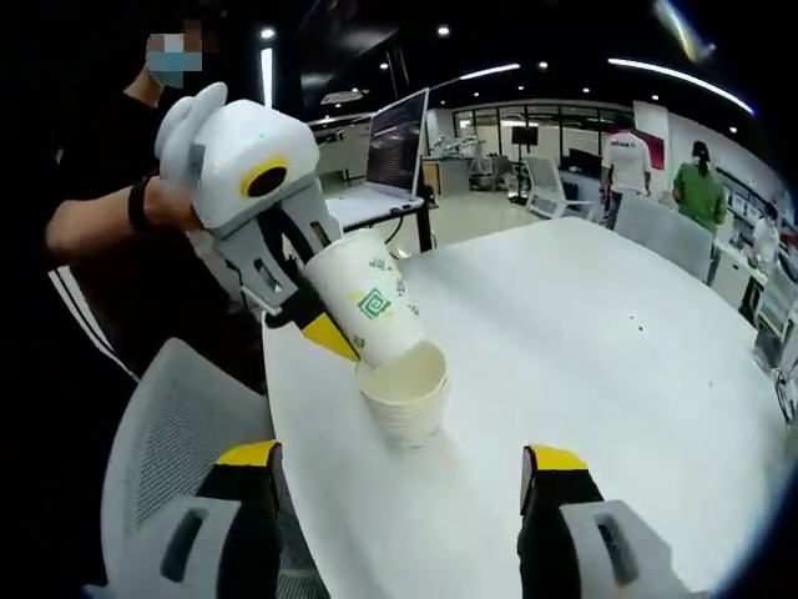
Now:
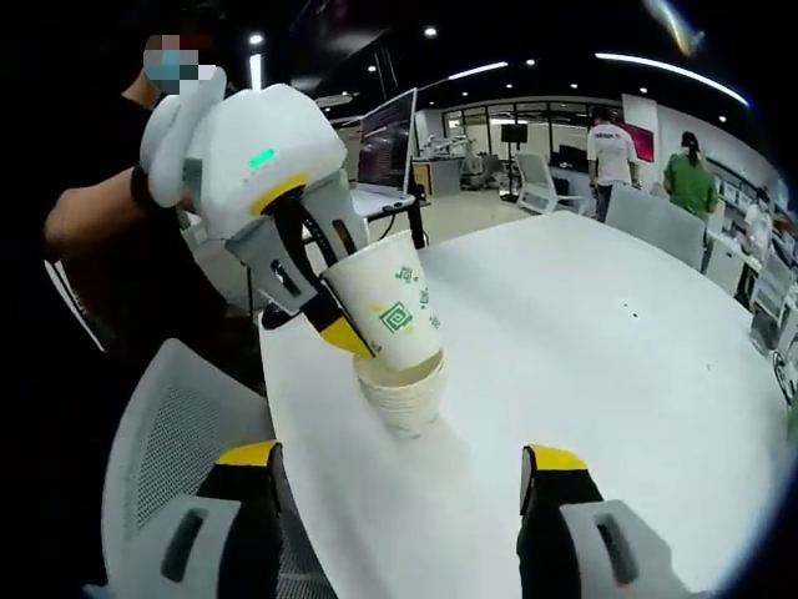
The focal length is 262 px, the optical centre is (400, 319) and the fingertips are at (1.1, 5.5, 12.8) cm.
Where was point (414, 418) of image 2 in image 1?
[415, 430]
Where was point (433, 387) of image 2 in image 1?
[433, 402]
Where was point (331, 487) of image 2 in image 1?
[329, 491]
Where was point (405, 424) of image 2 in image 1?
[406, 435]
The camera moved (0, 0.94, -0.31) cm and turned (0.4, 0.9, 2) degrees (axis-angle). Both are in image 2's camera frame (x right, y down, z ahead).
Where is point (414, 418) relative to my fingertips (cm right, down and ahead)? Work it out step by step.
In image 1: (415, 430)
Lens distortion: too large to triangulate
Estimated depth: about 21.2 cm
Right of the camera: about 1.2 cm
Down from the camera: about 8.4 cm
From the fingertips = (right, down, depth) - fingertips = (1.2, 8.4, 21.2) - (1.1, 5.5, 12.8) = (0.1, 2.9, 8.4) cm
Between the fingers? no
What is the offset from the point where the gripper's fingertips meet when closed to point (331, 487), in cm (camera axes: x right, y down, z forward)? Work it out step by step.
In image 1: (329, 491)
Lens distortion: too large to triangulate
Estimated depth: about 22.4 cm
Right of the camera: about -7.1 cm
Down from the camera: about 17.3 cm
From the fingertips = (right, down, depth) - fingertips = (-7.1, 17.3, 22.4) - (1.1, 5.5, 12.8) = (-8.2, 11.8, 9.6) cm
Between the fingers? no
